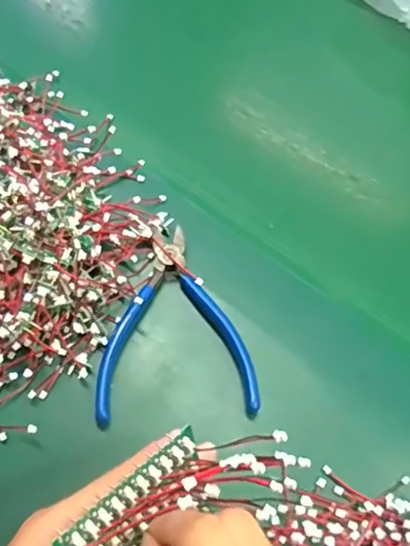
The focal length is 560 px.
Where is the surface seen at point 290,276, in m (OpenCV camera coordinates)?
(0.059, 0.004, 0.396)

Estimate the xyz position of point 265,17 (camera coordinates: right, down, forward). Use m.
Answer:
(0.084, -0.359, 0.852)

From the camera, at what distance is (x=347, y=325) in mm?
385

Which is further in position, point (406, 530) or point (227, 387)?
point (227, 387)

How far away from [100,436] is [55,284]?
101 millimetres

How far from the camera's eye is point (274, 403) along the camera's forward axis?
36.0 cm

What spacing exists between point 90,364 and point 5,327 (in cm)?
5.9

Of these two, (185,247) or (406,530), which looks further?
(185,247)

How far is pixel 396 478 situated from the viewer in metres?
0.336

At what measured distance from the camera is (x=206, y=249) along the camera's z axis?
0.398 meters

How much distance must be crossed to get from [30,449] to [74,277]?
0.114 metres

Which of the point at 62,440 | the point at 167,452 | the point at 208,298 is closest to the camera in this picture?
the point at 167,452

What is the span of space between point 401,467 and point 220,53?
0.722 m

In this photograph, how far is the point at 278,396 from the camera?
363mm

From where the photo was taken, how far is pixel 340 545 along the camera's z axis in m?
0.310

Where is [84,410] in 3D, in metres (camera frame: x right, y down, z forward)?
(-0.077, 0.089, 0.352)

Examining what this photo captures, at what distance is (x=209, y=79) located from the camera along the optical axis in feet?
2.992

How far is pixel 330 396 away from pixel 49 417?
0.597ft

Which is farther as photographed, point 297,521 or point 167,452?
point 297,521

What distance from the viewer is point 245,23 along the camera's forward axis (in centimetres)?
85.0

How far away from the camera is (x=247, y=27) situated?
33.61 inches

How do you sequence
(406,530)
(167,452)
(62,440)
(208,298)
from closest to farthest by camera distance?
(167,452) < (406,530) < (62,440) < (208,298)

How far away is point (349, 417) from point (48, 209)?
0.239 meters
